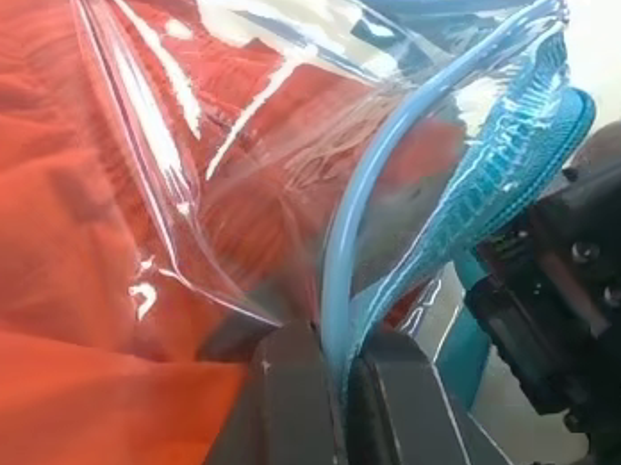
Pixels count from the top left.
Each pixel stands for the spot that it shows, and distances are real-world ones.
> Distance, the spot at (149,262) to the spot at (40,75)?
~55 millimetres.
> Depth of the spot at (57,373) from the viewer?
~102 millimetres.
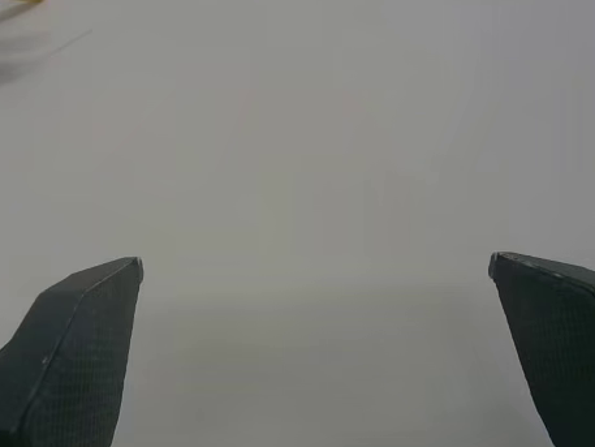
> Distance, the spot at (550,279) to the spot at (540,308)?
~6 millimetres.
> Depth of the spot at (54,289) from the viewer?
~73 millimetres.
